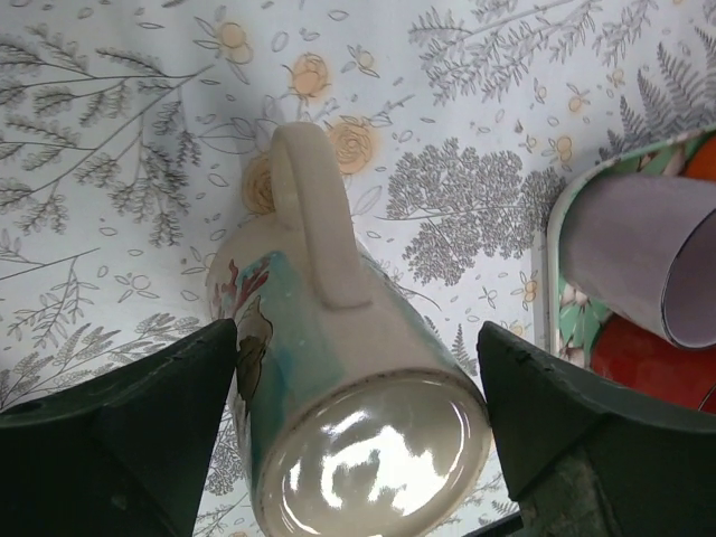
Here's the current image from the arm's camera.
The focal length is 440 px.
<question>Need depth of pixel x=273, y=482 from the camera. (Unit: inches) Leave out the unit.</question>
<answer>4.2</answer>
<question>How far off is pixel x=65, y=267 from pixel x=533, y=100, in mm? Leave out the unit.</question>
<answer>265</answer>
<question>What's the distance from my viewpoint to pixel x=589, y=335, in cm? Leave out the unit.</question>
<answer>33.5</answer>
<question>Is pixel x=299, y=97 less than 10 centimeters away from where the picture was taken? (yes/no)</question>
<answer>no</answer>
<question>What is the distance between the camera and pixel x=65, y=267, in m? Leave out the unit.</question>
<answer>0.206</answer>
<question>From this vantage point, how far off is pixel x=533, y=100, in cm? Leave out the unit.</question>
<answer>25.4</answer>
